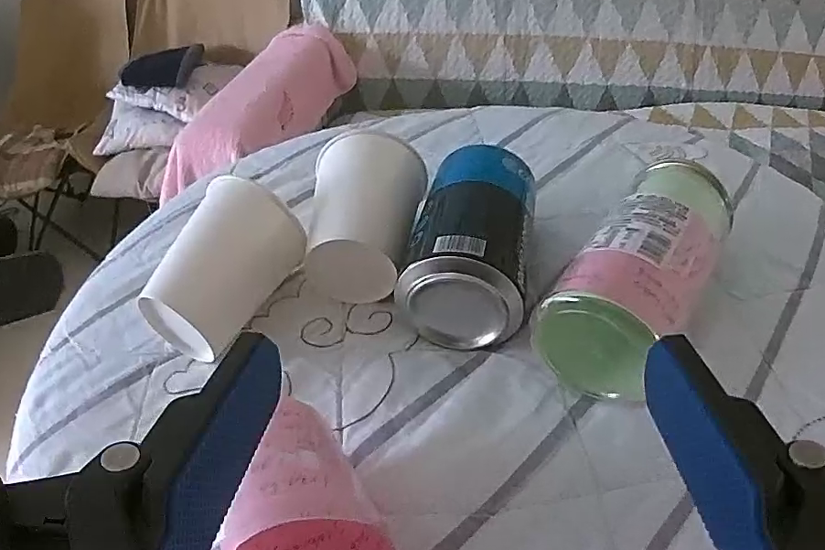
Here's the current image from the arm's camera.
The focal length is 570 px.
- the blue-and-black can near (462, 281) width estimate (inches): 2.3
- the white paper cup near (243, 240) depth value (inches): 11.3
- real distance the blue-and-black can near (462, 281) to the pink cup near (305, 537) (inches): 5.4
- proximity winner the pink cup near (305, 537) vs the blue-and-black can near (462, 281): pink cup
